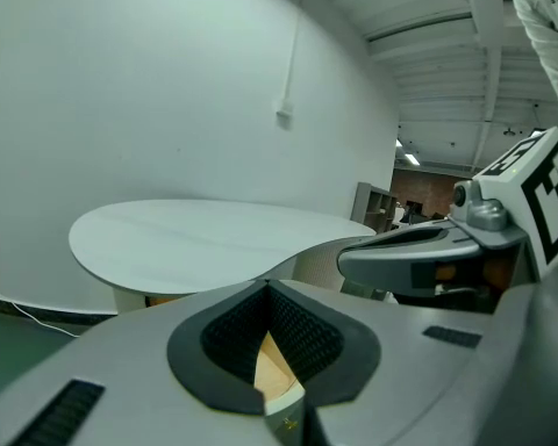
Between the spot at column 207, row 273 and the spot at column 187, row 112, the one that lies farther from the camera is the spot at column 187, row 112.
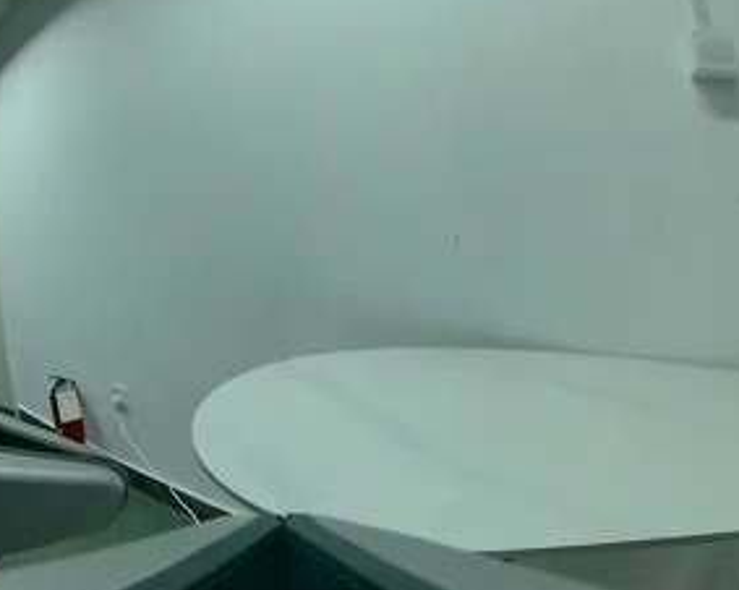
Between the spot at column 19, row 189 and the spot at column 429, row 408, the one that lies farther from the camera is the spot at column 19, row 189.
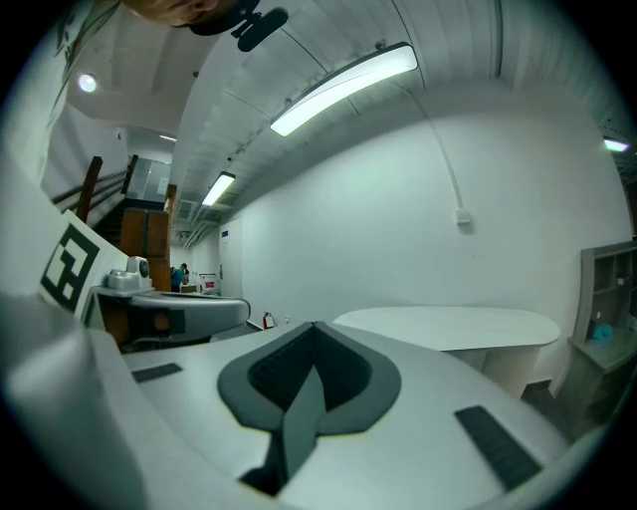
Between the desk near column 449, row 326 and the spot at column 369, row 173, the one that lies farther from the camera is the spot at column 369, row 173.
